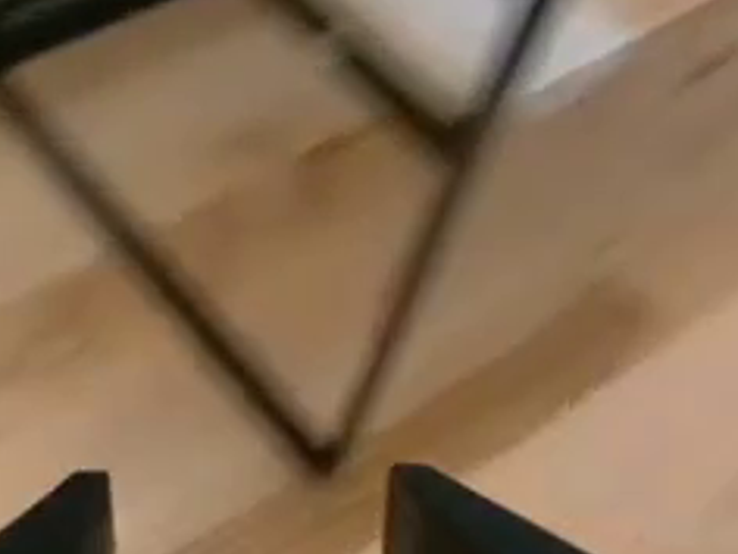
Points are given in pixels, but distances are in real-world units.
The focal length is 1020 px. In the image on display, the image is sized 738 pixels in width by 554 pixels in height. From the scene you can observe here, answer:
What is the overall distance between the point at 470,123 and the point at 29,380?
175 millimetres

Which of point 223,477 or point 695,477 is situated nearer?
point 223,477

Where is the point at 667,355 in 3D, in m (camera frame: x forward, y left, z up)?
(0.364, -0.097, -0.027)

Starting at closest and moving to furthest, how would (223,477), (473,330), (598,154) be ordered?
(223,477), (473,330), (598,154)

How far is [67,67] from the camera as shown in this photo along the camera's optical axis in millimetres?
383

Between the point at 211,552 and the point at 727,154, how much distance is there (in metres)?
0.26

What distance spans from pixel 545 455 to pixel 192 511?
0.11m

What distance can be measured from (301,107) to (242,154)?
0.04 meters

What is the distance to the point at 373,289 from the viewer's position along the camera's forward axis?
0.35 m

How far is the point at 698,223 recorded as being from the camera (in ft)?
1.32

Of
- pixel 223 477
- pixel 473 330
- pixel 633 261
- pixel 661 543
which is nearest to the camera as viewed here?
pixel 223 477

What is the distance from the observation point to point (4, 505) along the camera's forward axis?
278 mm

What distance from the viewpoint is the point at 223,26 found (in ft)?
1.35

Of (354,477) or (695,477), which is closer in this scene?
(354,477)

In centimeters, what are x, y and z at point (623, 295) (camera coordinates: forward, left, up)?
(37.5, -8.5, -0.7)

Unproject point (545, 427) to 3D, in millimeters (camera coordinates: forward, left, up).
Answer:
(337, -54, -48)

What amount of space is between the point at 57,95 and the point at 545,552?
1.078ft

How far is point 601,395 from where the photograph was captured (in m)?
0.35

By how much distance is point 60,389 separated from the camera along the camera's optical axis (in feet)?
0.99

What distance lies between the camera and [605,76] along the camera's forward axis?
22.0cm

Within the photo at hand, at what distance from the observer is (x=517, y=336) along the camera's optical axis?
355mm

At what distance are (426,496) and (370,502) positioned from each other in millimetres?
213

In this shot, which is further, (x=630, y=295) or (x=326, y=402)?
(x=630, y=295)
